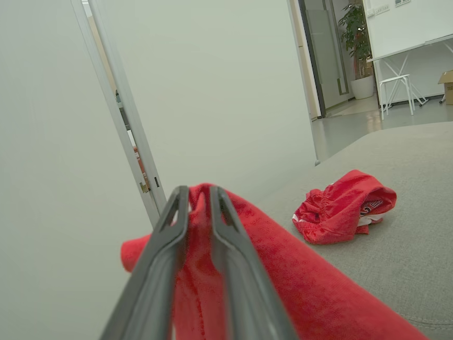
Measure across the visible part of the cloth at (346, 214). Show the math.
True span ~ 9.7 cm
Edges: (332, 184), (356, 233)
Apparent span = sqrt((356 - 332)**2 + (233 - 184)**2) = 55 px
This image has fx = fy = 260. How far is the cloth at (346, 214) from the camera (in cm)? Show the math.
Distance = focal length * true span / apparent span = 260 * 9.7 / 55 = 45.9 cm
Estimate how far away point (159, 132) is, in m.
0.86
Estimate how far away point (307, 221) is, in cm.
52.7
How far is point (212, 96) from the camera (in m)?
0.98
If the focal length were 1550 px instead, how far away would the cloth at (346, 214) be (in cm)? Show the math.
Distance = focal length * true span / apparent span = 1550 * 9.7 / 55 = 273.4 cm
